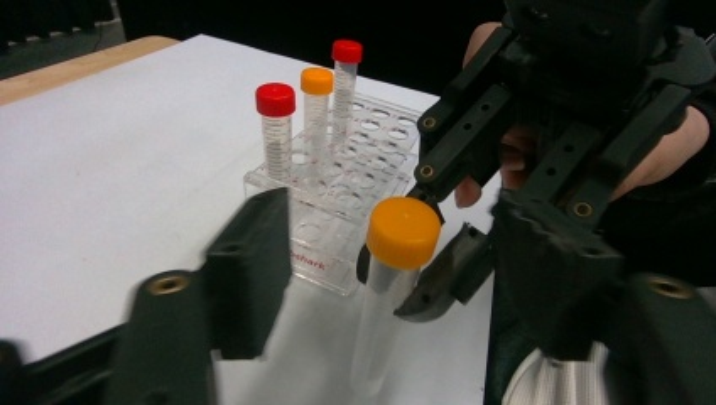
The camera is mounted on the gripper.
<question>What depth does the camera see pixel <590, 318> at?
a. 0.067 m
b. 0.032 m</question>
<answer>a</answer>
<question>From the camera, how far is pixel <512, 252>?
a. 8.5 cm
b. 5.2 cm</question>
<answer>a</answer>
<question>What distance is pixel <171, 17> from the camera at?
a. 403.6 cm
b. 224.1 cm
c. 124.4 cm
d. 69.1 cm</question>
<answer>c</answer>
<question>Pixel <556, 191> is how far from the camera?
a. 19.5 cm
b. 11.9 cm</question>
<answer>b</answer>
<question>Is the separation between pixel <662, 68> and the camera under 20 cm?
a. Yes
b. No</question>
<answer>a</answer>
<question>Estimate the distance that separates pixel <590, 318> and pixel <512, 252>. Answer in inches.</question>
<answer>0.9 in</answer>
